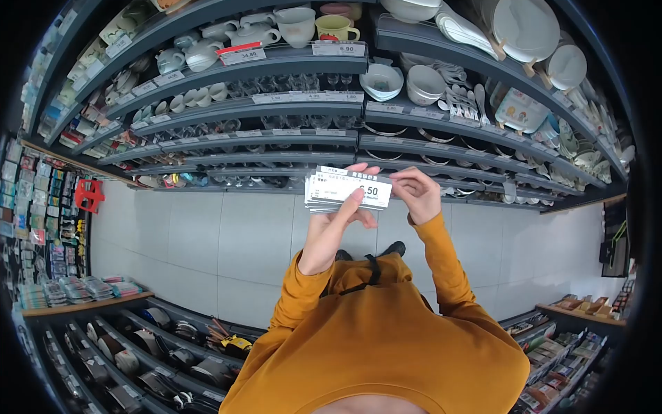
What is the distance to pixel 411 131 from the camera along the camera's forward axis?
73.2 cm

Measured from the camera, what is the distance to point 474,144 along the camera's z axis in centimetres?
72.1

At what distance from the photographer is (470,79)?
1.775ft

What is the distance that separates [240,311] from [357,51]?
1.813 m

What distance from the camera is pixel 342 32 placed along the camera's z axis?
0.305 m

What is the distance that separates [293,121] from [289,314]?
607mm

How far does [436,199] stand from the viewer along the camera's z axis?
0.325 meters

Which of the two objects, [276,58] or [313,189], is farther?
[276,58]

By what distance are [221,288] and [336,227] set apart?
165.6 centimetres

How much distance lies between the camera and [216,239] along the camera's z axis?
60.06 inches

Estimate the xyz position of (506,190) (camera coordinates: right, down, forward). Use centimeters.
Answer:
(114.6, -11.1, 102.7)

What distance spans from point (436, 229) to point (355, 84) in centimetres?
43.7

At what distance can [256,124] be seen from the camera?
698mm

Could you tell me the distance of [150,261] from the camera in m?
1.550

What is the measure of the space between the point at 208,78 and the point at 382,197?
63.0 cm

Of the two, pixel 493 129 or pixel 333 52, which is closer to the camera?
pixel 333 52

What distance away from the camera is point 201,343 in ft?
3.962

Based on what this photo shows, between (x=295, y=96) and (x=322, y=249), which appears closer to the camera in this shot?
(x=322, y=249)

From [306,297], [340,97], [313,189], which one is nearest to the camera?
[313,189]

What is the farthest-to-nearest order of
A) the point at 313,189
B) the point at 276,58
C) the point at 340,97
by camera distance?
the point at 340,97 → the point at 276,58 → the point at 313,189

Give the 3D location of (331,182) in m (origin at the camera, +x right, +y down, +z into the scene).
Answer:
(0.000, -0.029, 0.255)

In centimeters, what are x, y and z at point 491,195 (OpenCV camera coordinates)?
(127.4, -9.7, 133.0)

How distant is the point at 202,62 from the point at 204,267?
1.605m
